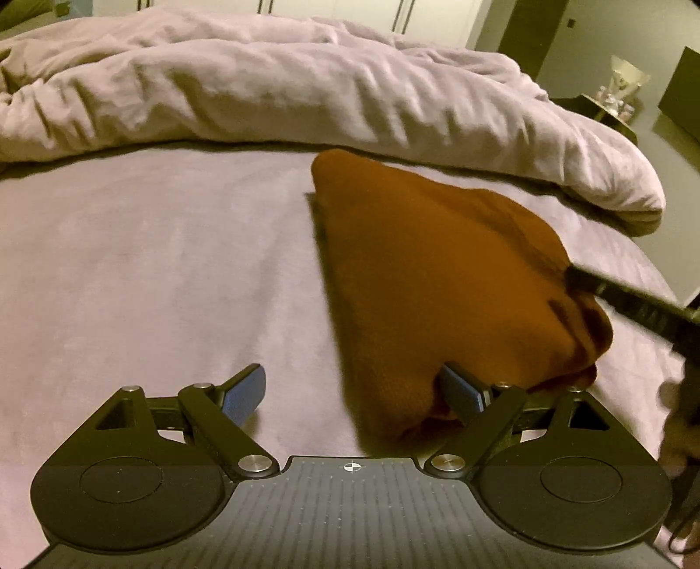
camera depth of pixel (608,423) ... 63 mm.
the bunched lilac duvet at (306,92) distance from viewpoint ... 325 mm.
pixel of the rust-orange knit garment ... (438,280)
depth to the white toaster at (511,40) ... Not in the image.
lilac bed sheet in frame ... 1.
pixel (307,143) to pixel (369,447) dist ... 360 mm.
